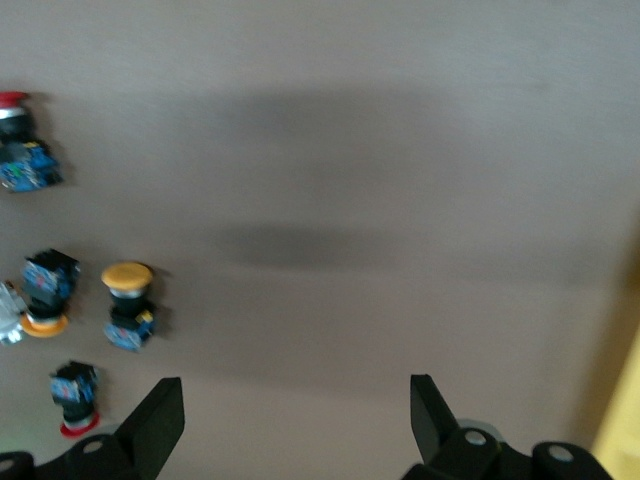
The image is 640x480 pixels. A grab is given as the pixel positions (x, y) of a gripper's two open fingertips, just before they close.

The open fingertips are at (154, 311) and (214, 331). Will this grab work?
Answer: No

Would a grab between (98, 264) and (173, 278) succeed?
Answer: Yes

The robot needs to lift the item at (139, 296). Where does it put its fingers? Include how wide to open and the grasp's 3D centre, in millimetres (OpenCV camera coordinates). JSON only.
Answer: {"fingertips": [[105, 292], [174, 308]], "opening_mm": 74, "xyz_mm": [-173, 56, 365]}

